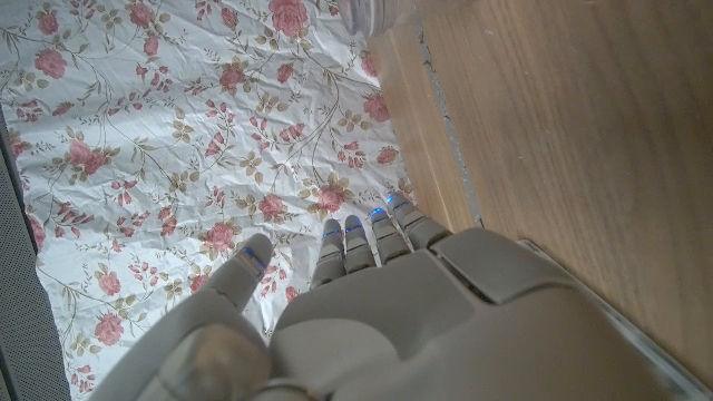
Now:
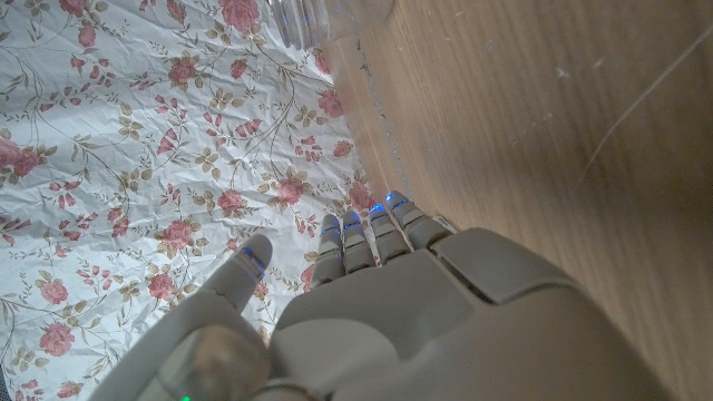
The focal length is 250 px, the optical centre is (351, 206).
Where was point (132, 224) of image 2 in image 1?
[179, 224]
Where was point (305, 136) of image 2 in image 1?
[349, 141]
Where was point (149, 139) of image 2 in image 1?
[199, 142]
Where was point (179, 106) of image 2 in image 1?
[228, 110]
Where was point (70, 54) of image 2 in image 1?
[136, 62]
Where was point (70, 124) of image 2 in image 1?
[132, 127]
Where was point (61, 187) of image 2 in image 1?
[121, 186]
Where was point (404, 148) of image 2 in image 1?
[476, 155]
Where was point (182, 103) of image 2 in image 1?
[230, 107]
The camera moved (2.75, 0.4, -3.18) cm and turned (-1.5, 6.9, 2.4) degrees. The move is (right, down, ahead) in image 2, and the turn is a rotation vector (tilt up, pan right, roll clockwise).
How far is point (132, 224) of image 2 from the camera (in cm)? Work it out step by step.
In image 1: (179, 224)
Lens distortion: small
Without the rotation = (179, 224) rotated by (1.5, -6.9, -2.4) degrees = (132, 227)
Shift in y = 227 - 224 = 3 px, too small to triangulate
Depth by eye ≈ 50.3 cm
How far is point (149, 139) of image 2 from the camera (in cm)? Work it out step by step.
In image 1: (199, 142)
Lens distortion: small
Without the rotation = (199, 142) rotated by (1.5, -6.9, -2.4) degrees = (150, 137)
Shift in y = 137 - 139 = -2 px, too small to triangulate
Depth by eye ≈ 52.4 cm
